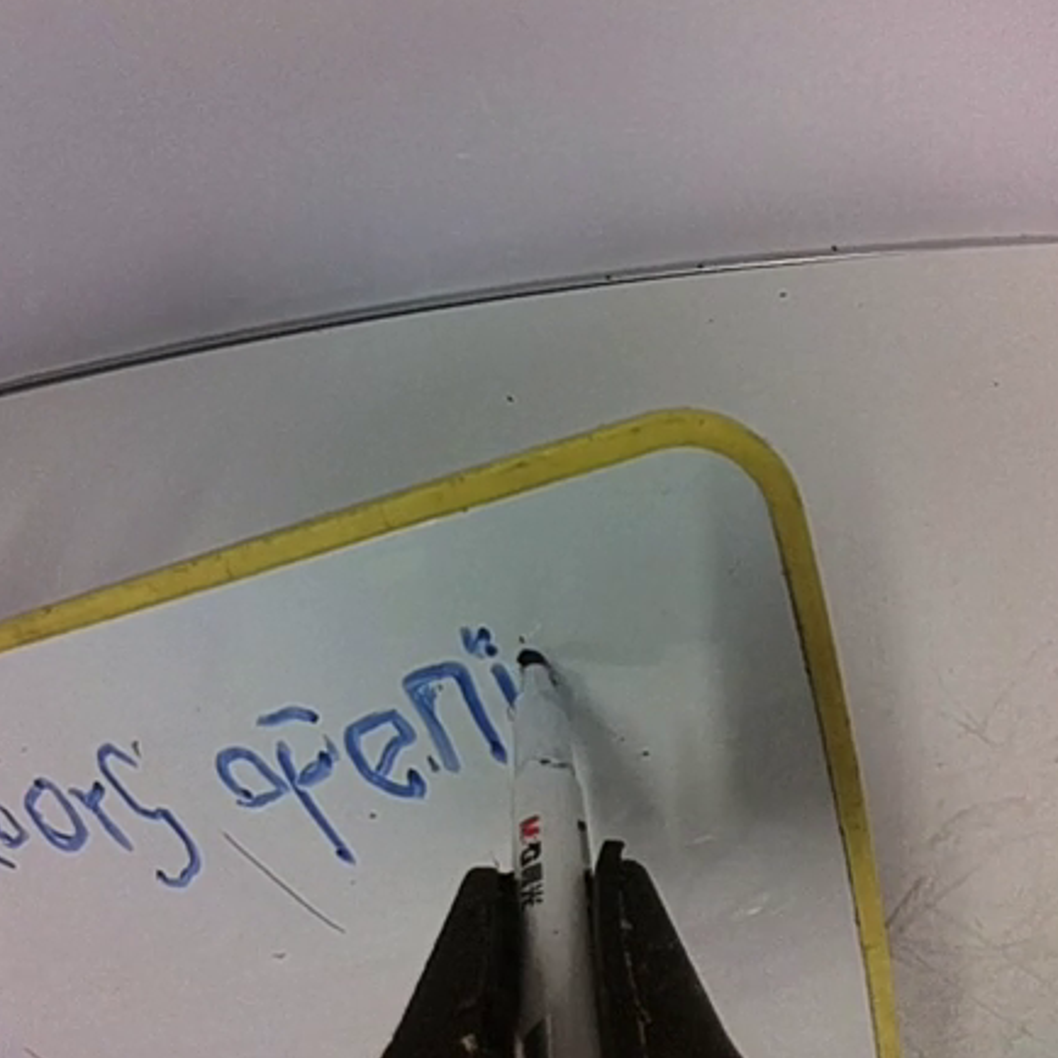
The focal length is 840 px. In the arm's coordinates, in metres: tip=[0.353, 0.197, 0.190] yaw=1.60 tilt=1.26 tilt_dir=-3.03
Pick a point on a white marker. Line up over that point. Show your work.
White marker: pixel (559, 1032)
Going straight down, the gripper lands at: (719, 1056)
Offset right in the image ≈ 0.005 m (measured in the arm's xy plane; from this camera angle, the point appears left of the landing spot)
Offset up in the image ≈ -0.020 m (measured in the arm's xy plane; from this camera angle, the point appears above the landing spot)
Image right, in the arm's axes = (cos(yaw), sin(yaw)) = (cos(1.60), sin(1.60)) = (-0.029, 1.000)
Image up, in the arm's axes = (-sin(yaw), cos(yaw)) = (-1.000, -0.029)
Move = offset right × image right + offset up × image up = 0.005 × (-0.029, 1.000) + (-0.020) × (-1.000, -0.029) = (0.020, 0.006) m
Target = tip + move = (0.353, 0.197) + (0.020, 0.006) = (0.373, 0.203) m
Distance to move = √(0.020² + 0.006²) = 0.021 m
Already lined up (within 0.02 m)? 0.021 ≥ 0.02, so no
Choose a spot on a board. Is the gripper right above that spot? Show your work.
Board: pixel (169, 813)
Going straight down, the gripper lands at: (719, 1056)
Offset right in the image ≈ -0.094 m
Offset up in the image ≈ 0.032 m
Image right, in the arm's axes = (cos(yaw), sin(yaw)) = (cos(1.60), sin(1.60)) = (-0.029, 1.000)
Image up, in the arm's axes = (-sin(yaw), cos(yaw)) = (-1.000, -0.029)
Move = offset right × image right + offset up × image up = -0.094 × (-0.029, 1.000) + 0.032 × (-1.000, -0.029) = (-0.029, -0.095) m
Target = tip + move = (0.353, 0.197) + (-0.029, -0.095) = (0.324, 0.102) m
Distance to move = √((-0.029)² + (-0.095)²) = 0.099 m
Lined up (within 0.02 m)? 0.099 ≥ 0.02, so no
